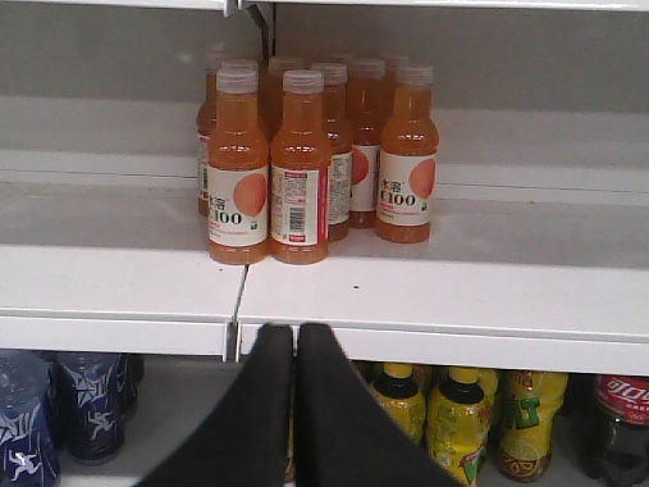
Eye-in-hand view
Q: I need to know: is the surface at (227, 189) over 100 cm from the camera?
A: no
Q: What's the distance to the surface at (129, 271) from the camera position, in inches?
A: It's roughly 25.0 in from the lens.
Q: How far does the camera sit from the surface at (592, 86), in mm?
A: It's 818 mm away.
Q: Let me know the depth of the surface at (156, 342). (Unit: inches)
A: Maybe 22.2 in.
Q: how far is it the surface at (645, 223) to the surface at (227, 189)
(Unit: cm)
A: ~53.5 cm
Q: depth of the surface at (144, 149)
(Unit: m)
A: Approximately 0.846 m.
